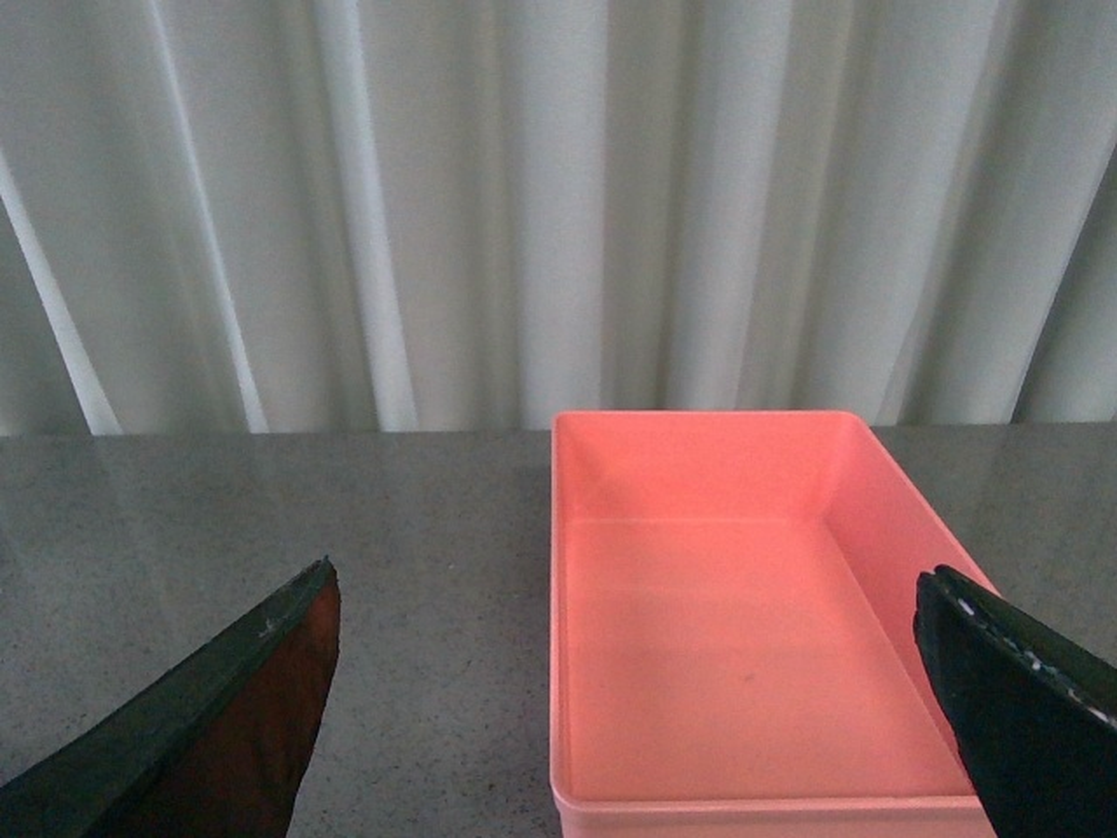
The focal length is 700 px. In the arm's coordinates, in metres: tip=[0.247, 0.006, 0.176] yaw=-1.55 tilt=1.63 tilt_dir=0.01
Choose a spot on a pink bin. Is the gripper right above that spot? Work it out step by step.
Pink bin: pixel (742, 690)
Going straight down, the gripper lands: below the picture
Error right in the picture ≈ 0.101 m
Error up in the picture ≈ 0.235 m
Picture right, in the arm's axes = (cos(yaw), sin(yaw)) = (cos(-1.55), sin(-1.55)) = (0.021, -1.000)
Picture up, in the arm's axes = (-sin(yaw), cos(yaw)) = (1.000, 0.021)
Move = error right × picture right + error up × picture up = 0.101 × (0.021, -1.000) + 0.235 × (1.000, 0.021) = (0.237, -0.096) m
Goal = tip + move = (0.247, 0.006) + (0.237, -0.096) = (0.484, -0.090) m
Distance to move = √(0.237² + (-0.096)²) = 0.256 m
Lined up (within 0.02 m)? 0.256 ≥ 0.02, so no
